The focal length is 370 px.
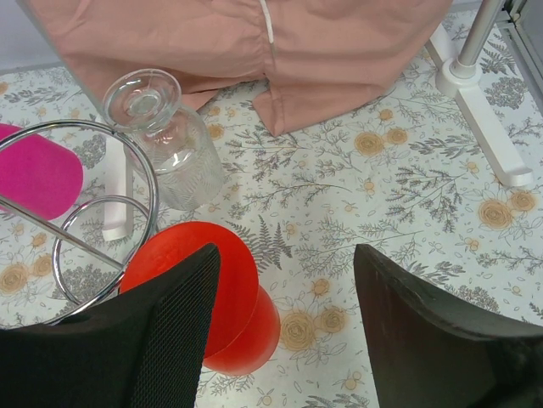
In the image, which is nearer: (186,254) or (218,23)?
(186,254)

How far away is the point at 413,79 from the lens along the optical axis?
540 mm

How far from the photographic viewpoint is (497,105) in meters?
0.503

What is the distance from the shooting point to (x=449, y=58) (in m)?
0.523

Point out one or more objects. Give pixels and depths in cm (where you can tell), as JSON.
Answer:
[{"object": "red glass", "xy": [240, 290]}, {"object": "white-footed stand", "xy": [481, 102], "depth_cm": 48.6}]

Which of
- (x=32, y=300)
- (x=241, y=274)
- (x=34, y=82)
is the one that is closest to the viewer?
(x=241, y=274)

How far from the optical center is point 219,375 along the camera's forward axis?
39.8cm

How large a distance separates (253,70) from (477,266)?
36.8 centimetres

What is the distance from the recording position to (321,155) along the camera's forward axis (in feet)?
1.647

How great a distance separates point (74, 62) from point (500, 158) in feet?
1.652

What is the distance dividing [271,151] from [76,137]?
0.985 ft

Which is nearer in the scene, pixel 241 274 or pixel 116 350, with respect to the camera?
pixel 116 350

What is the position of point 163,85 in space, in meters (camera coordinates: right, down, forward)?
(-0.076, -0.083, 0.262)

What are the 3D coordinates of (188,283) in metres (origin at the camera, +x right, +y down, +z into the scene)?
(-0.023, 0.023, 0.105)

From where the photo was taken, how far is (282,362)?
395 millimetres

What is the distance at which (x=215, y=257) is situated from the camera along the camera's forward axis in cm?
14.0

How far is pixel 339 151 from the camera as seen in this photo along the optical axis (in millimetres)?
502

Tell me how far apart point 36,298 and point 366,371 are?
0.403m
